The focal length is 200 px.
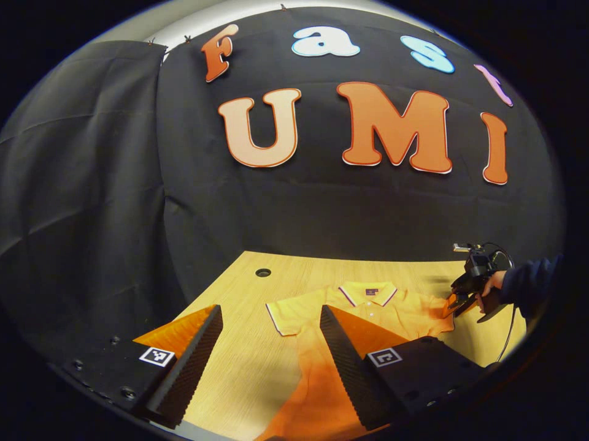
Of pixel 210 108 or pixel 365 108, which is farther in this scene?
pixel 210 108

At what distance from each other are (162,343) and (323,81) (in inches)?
29.50

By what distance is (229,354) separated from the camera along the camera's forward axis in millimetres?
310

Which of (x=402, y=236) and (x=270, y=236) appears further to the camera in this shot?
(x=270, y=236)

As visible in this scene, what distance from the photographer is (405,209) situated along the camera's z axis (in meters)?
0.603

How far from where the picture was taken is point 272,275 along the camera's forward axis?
66.2cm

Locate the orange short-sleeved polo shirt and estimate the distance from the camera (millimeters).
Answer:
[370, 309], 459 millimeters

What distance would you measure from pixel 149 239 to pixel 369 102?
3.154 ft

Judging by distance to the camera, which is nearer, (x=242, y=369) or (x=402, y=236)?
(x=242, y=369)

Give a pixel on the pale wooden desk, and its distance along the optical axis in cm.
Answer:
[247, 367], 27.8 cm

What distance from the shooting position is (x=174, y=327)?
0.302ft

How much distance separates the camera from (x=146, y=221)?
60.3cm

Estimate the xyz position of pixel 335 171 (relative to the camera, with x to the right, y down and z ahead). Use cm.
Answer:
(13.5, -17.9, 61.3)

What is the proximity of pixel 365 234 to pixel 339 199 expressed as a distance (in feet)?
0.574

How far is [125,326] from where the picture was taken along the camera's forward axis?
42.9 cm

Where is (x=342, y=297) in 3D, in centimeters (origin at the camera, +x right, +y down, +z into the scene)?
(14.5, 25.3, 52.4)

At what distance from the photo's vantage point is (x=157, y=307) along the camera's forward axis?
0.605 meters

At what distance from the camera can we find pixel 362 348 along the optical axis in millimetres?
82

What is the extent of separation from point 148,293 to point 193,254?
28.4 cm
